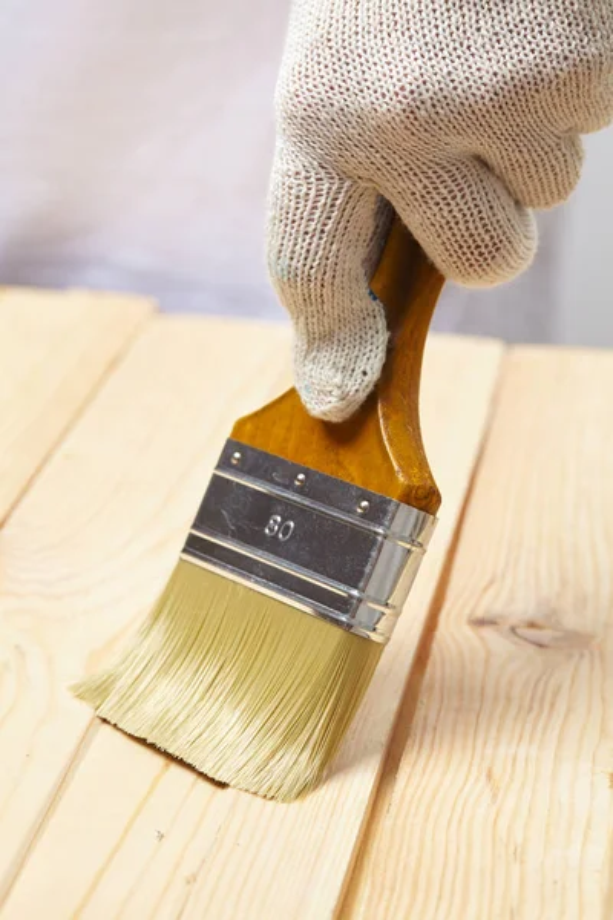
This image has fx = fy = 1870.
- From the camera, how far is the paintbrush?
(A) 23.0 in (B) 11.0 in
- (A) 23.0 in
- how big is the brush bristle lengthwise
(A) 3.4 in (B) 2.2 in
- (A) 3.4 in
- teleop here, will the paintbrush fit between the pads at 2 in open?
(A) Yes (B) No
- (B) No
- How far does the camera sit from the wooden brush handle at pixel column 385, row 411?
(A) 40.0 in (B) 23.0 in (C) 69.6 in
- (B) 23.0 in
- Estimate how far from the lens the brush bristle is.
(A) 11.1 in (B) 48.6 in (C) 23.2 in
- (C) 23.2 in
